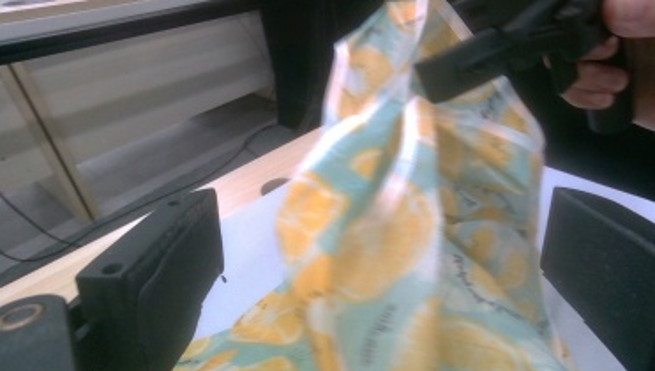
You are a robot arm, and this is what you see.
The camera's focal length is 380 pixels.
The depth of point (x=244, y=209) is 45.1cm.
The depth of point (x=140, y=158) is 179.7cm.
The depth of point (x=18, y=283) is 39.7cm.
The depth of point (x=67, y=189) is 135.1cm.
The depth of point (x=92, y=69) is 129.8cm.
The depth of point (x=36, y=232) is 138.2cm.
